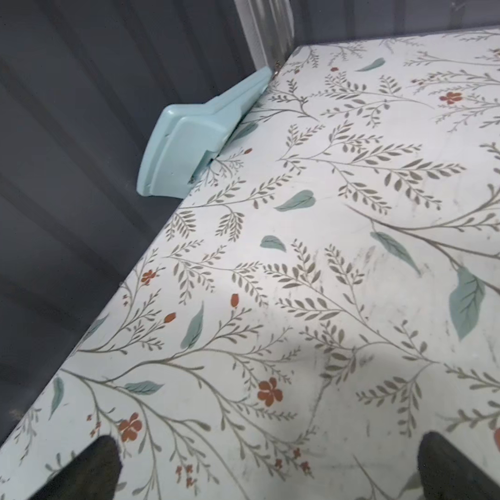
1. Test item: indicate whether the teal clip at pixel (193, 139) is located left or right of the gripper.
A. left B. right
A.
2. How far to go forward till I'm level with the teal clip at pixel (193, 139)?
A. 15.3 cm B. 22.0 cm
B.
